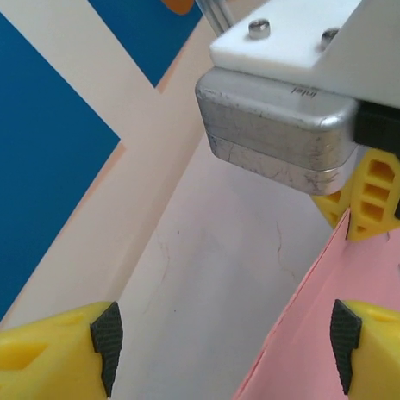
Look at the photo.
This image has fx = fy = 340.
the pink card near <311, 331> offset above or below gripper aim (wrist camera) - 0.059 metres down
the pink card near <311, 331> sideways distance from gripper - 0.042 metres right
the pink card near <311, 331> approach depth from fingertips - 0.049 metres
